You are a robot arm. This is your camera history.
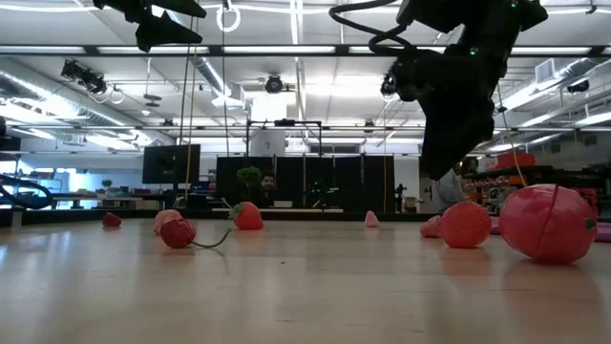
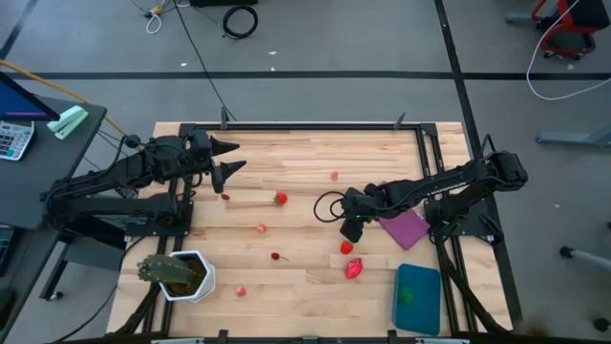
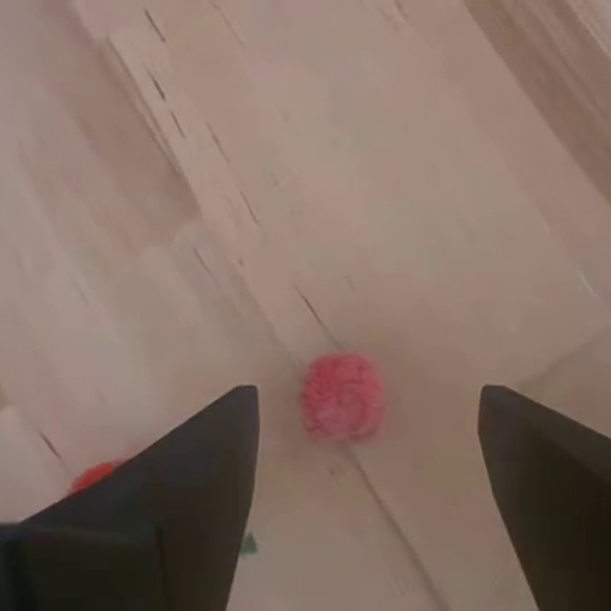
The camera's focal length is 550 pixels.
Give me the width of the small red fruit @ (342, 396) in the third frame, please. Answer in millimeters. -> 26 mm.
